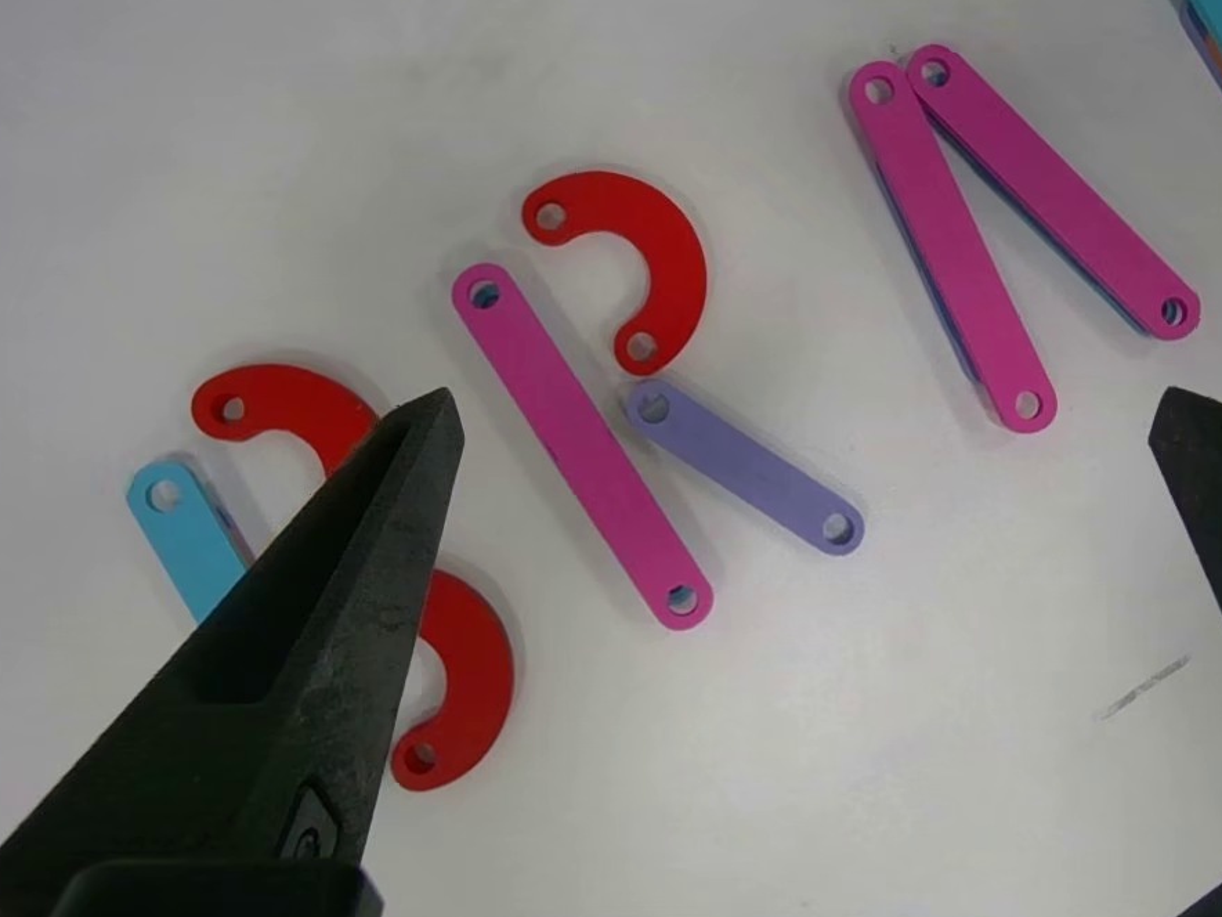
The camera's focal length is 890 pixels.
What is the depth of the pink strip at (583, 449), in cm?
27.6
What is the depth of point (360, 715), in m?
0.087
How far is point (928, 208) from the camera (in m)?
0.288
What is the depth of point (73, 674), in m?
0.271
